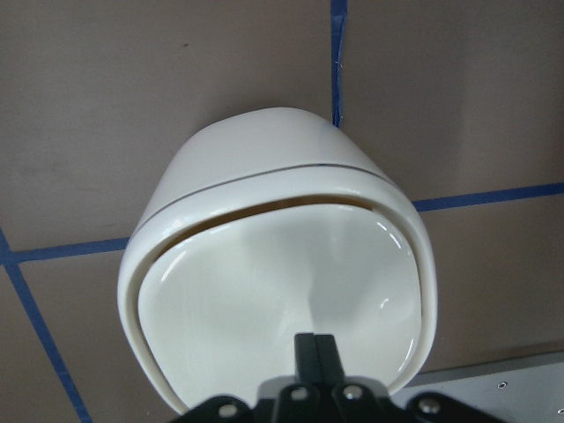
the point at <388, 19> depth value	9.6 in
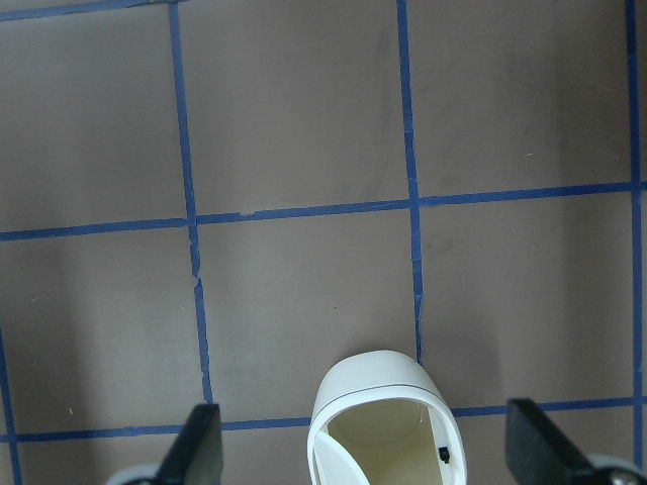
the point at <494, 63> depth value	18.9 in
